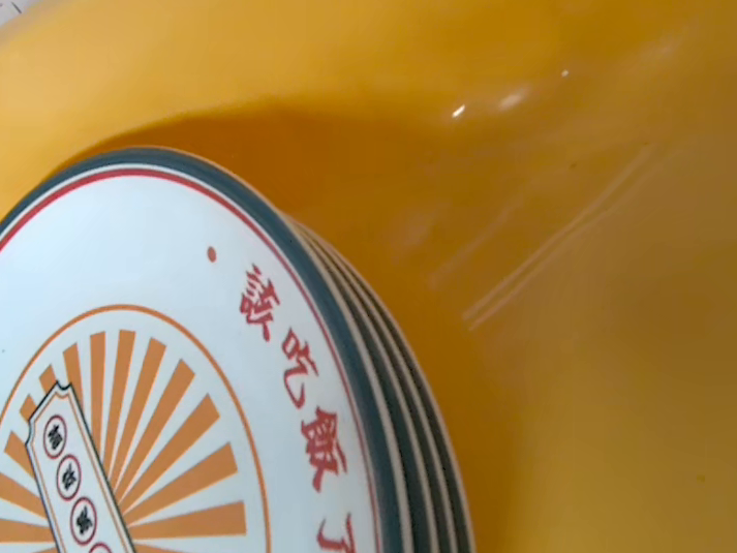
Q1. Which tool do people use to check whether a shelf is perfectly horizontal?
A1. A spirit level

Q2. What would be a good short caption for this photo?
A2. Sunburst-patterned plates stacked on glossy orange

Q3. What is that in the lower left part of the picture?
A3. A stack of decorated round plates

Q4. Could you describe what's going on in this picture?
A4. A stack of round, plate-like pieces sits on a shiny orange-yellow surface, partly cut off by the left and bottom edges. The top one is white with a dark rim, red Chinese characters and an orange sunburst design. Light glints off the surface toward the upper right.

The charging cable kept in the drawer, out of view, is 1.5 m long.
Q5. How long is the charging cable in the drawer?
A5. The charging cable in the drawer is 1.5 m long.

Q6. quick check: the surface at (632,526) or the top plate near (133,536) closer to cam?
A6. The surface at (632,526) is nearer.

Q7. How far into the scene is the surface at (13,148), counting from the camera (millimetres)?
A7. Approximately 184 mm.

